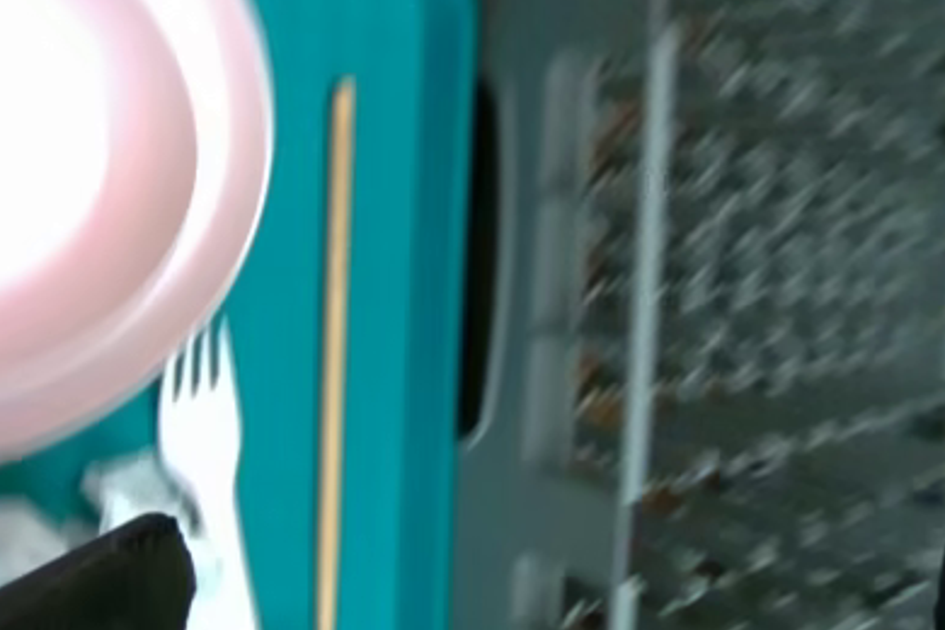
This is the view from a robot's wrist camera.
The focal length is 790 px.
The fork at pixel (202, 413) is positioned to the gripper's left.
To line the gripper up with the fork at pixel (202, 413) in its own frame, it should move 11.8 cm left and 7.9 cm down.
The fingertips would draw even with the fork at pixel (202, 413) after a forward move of 13.9 cm.
